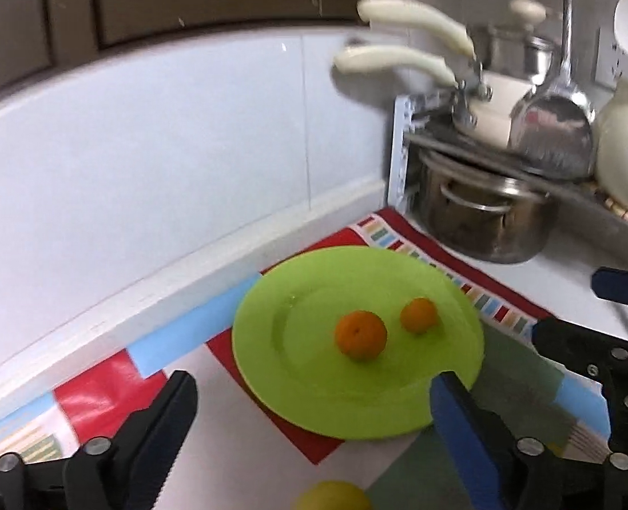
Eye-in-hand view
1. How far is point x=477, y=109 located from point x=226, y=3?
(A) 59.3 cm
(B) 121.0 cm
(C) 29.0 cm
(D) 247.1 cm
C
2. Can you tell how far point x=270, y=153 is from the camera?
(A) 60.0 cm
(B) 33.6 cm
B
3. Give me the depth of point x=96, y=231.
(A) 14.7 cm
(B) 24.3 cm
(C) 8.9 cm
B
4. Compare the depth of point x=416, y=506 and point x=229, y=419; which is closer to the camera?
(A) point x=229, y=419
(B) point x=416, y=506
B
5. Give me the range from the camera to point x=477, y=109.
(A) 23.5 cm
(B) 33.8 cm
B
